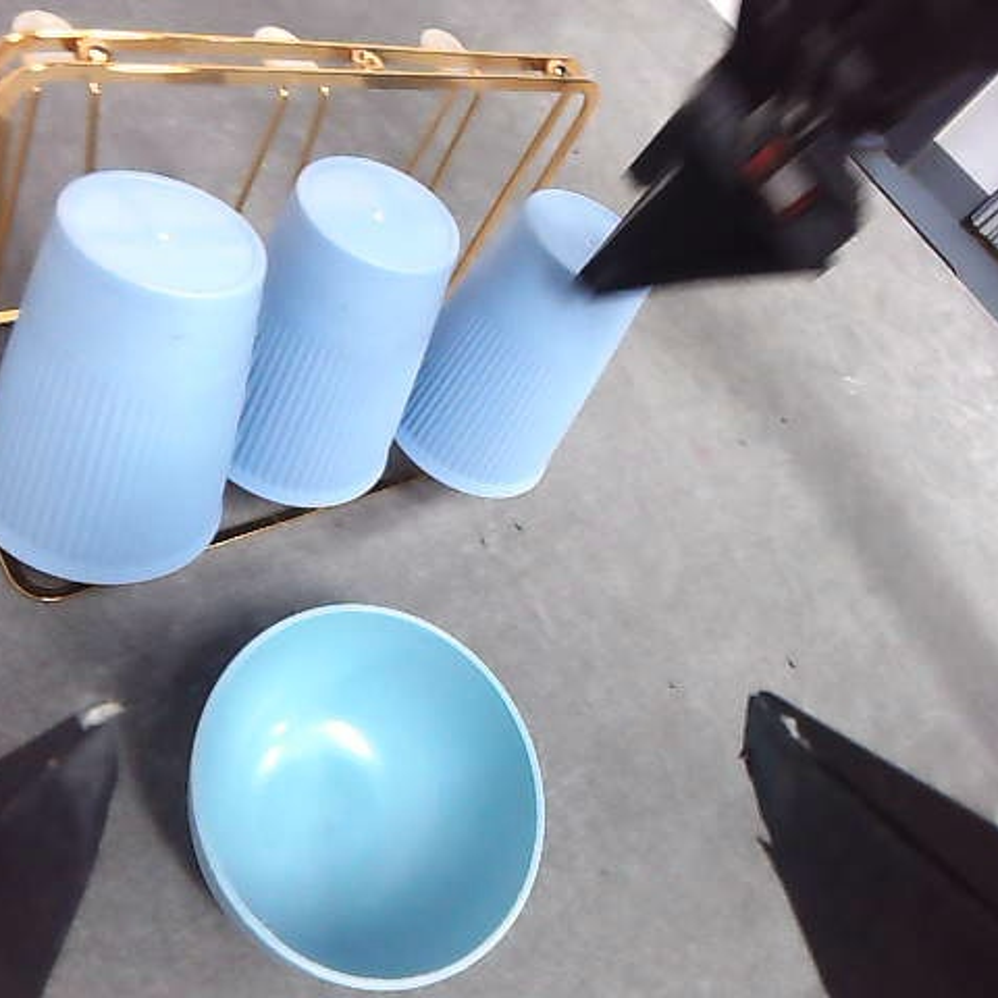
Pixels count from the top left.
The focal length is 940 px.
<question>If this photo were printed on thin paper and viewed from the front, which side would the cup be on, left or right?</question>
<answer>Left</answer>
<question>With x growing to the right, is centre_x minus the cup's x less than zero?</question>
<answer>No</answer>
